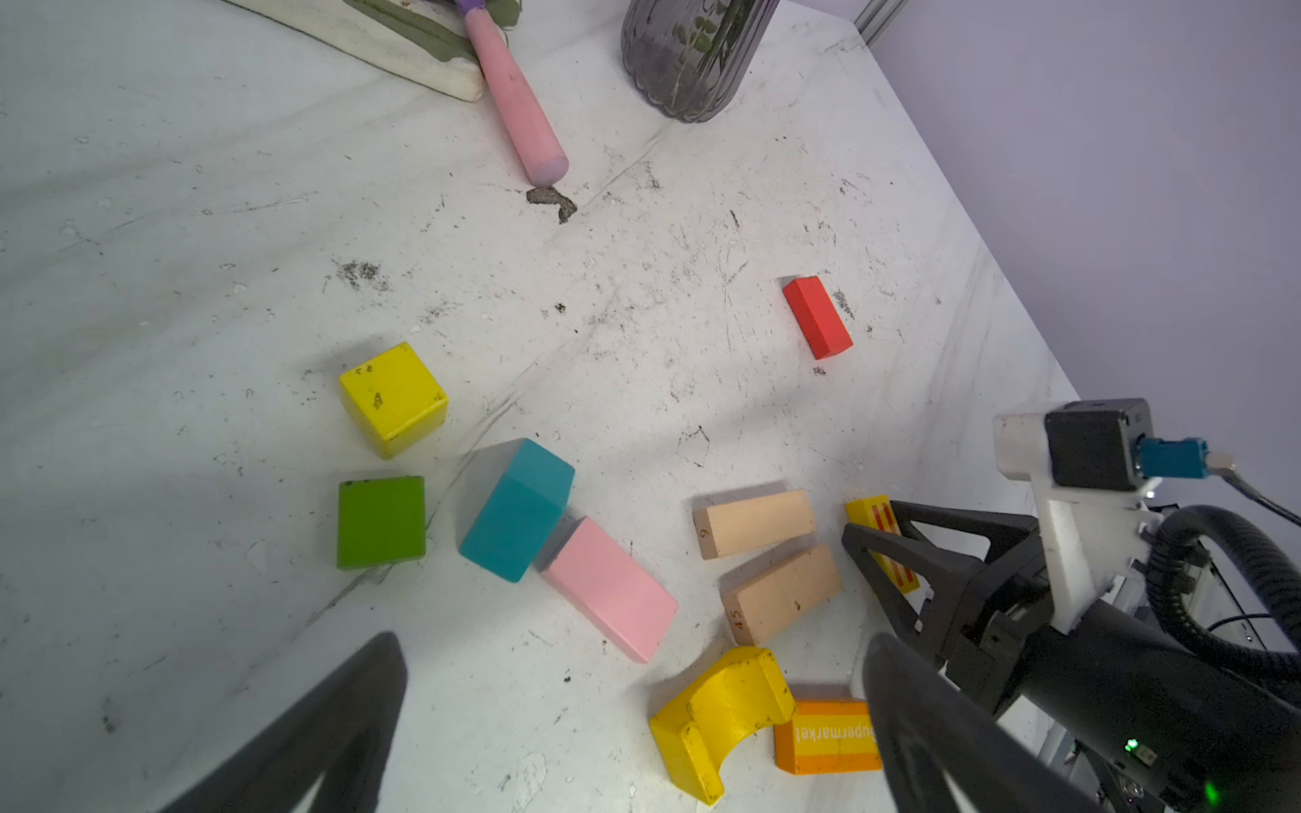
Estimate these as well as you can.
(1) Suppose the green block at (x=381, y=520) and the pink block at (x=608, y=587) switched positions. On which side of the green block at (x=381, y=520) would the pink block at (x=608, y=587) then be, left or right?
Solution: left
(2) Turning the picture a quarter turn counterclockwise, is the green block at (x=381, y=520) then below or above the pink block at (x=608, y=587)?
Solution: below
